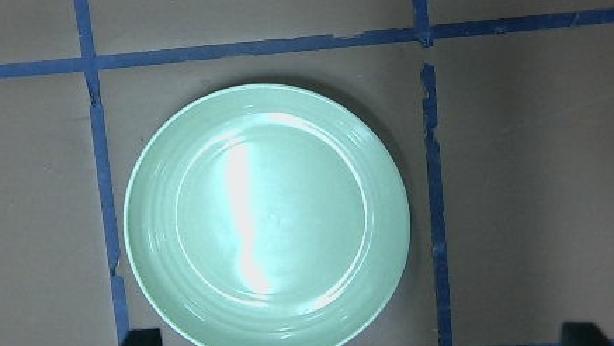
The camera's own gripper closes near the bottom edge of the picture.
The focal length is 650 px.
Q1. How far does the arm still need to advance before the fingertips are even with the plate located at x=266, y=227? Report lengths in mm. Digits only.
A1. 317

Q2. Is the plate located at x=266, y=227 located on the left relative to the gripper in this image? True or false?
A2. true

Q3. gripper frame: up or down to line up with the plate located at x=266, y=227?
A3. down

